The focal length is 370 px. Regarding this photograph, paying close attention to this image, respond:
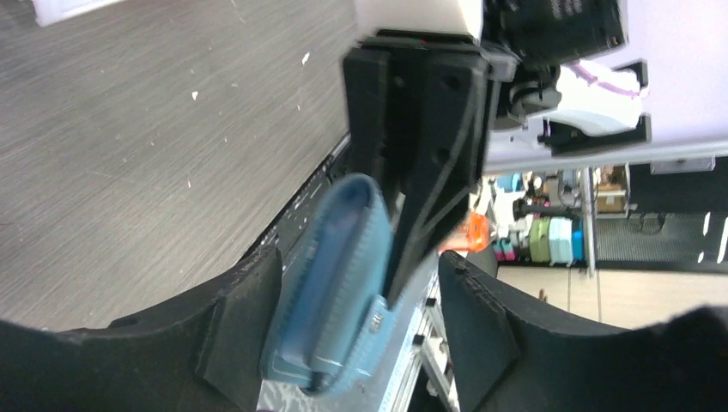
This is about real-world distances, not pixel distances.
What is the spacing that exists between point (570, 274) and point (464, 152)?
17.752 feet

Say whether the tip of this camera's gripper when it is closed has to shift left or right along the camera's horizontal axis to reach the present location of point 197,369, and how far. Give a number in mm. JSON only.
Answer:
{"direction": "left", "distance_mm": 31}

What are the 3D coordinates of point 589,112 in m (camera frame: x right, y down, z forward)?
(0.227, -0.096, 0.370)

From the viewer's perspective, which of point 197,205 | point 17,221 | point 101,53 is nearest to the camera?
point 17,221

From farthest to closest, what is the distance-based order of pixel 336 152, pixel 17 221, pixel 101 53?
1. pixel 336 152
2. pixel 101 53
3. pixel 17 221

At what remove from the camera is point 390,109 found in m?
0.181

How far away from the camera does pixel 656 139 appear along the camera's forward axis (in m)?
0.768

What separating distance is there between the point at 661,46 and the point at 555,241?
4.442m

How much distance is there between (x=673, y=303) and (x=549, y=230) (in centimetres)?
146.2

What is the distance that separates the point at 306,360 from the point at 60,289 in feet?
1.006

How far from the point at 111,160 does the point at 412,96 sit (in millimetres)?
321

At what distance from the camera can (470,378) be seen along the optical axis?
102 mm

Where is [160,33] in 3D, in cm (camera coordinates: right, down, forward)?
(-22.3, -19.1, 40.2)

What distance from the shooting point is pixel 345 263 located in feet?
0.454

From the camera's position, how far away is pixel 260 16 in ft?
1.736

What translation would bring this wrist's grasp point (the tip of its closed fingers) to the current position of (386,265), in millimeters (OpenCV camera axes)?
(13, 9, 27)

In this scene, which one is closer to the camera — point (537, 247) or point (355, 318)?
point (355, 318)

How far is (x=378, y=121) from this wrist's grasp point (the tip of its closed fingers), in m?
0.065

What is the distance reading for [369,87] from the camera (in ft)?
0.561

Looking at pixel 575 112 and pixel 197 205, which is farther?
pixel 197 205

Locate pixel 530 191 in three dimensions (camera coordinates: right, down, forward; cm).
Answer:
(67.9, -6.7, 150.0)

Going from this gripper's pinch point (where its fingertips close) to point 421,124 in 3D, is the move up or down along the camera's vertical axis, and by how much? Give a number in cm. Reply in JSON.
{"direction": "up", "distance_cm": 5.9}

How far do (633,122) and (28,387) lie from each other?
20.19 inches

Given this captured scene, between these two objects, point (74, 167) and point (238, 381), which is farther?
point (74, 167)

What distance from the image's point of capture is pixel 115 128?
36.0cm

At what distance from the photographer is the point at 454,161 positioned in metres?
0.187

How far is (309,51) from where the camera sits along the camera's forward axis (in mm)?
621
